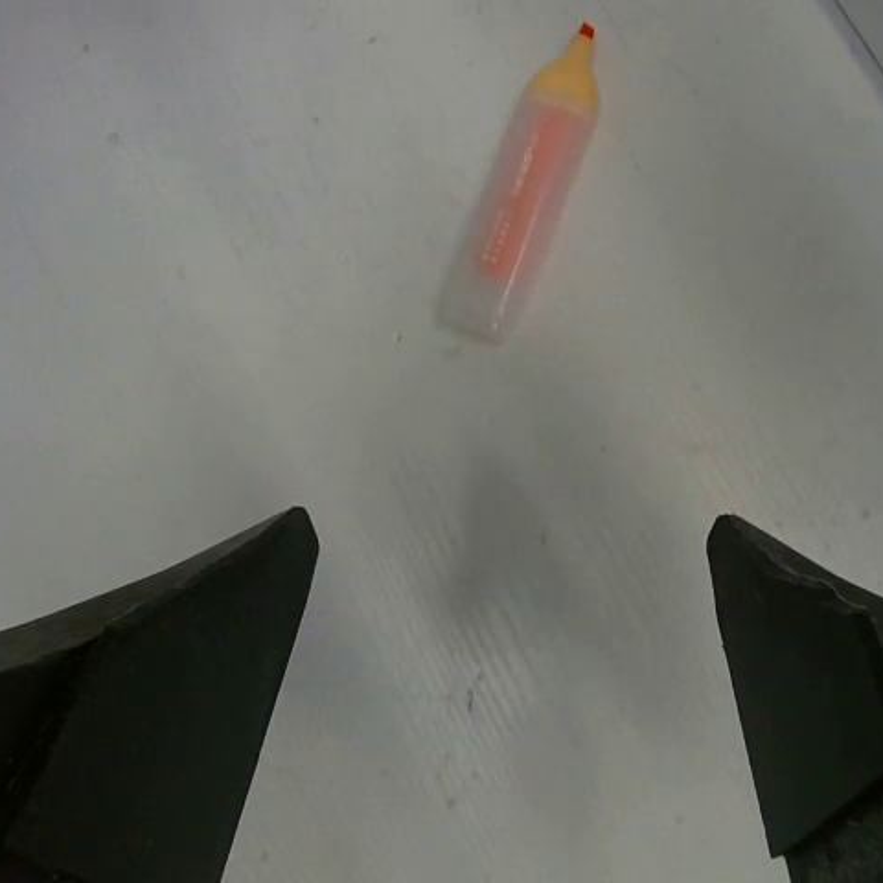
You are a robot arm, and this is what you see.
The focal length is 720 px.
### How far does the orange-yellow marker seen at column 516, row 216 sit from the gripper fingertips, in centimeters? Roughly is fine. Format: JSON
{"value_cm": 12}

